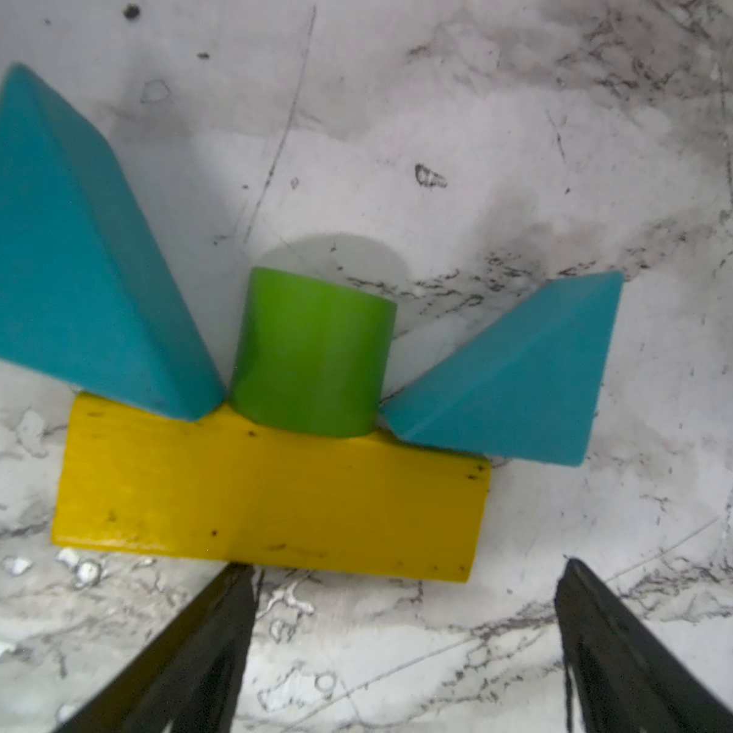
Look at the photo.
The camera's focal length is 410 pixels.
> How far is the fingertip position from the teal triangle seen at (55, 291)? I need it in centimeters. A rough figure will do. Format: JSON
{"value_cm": 9}
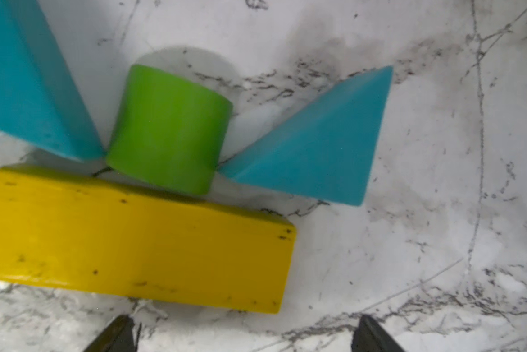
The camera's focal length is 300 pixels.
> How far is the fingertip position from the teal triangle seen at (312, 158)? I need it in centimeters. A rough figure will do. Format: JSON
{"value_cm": 6}
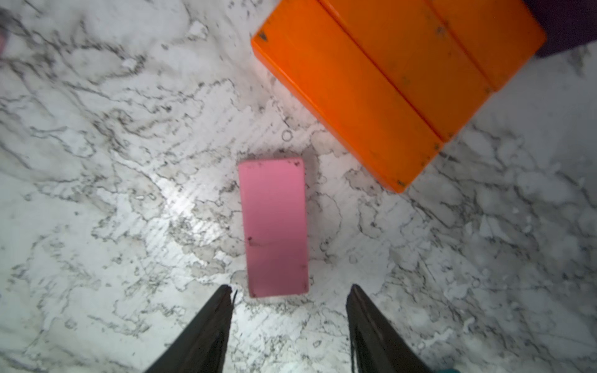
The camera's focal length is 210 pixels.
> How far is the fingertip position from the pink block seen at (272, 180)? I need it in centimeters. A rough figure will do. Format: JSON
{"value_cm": 5}
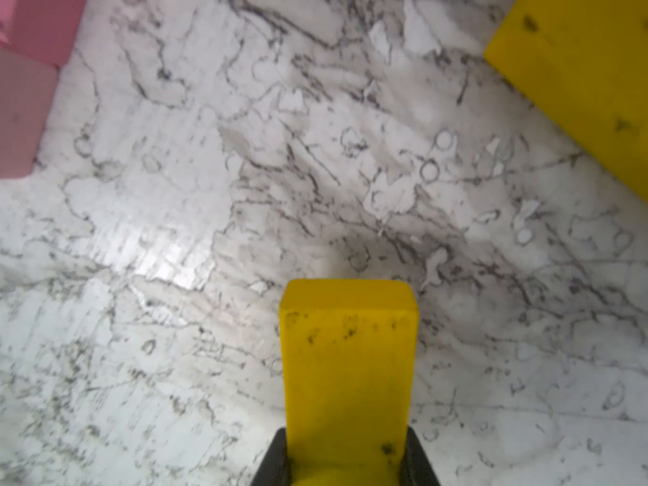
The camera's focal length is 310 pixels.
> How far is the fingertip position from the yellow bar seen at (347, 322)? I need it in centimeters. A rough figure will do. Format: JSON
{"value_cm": 5}
